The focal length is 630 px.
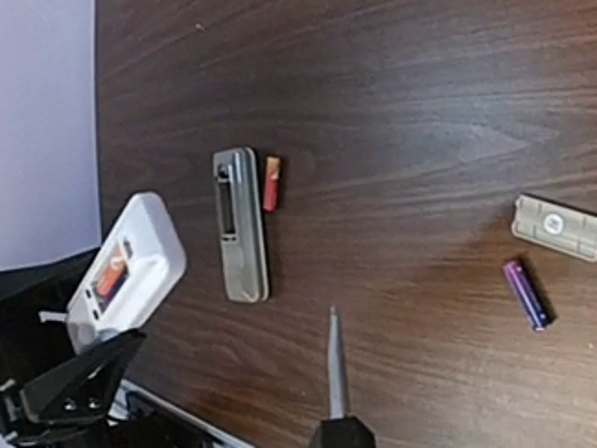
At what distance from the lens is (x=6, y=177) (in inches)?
30.61

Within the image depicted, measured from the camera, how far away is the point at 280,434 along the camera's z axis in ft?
1.808

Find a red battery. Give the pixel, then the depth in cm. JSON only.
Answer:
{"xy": [271, 183], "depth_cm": 51.0}

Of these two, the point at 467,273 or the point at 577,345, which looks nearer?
the point at 577,345

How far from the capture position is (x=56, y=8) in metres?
0.812

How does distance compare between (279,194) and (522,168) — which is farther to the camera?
(279,194)

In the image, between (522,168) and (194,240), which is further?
(194,240)

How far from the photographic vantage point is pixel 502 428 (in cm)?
36.9

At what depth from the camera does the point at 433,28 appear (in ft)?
1.250

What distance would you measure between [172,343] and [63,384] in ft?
1.210

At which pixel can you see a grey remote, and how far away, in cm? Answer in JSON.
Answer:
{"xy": [240, 225], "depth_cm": 52.8}

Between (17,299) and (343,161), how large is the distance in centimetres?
24.6

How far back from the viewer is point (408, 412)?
429 millimetres

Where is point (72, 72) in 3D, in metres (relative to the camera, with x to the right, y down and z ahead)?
(-0.323, -0.210, 0.832)

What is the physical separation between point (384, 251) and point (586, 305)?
0.501ft

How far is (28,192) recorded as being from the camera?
2.609 ft

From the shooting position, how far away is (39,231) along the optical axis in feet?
2.651

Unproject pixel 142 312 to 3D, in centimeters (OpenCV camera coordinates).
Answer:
(-8.3, 4.8, 32.6)

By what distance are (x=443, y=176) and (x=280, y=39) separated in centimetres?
19.5
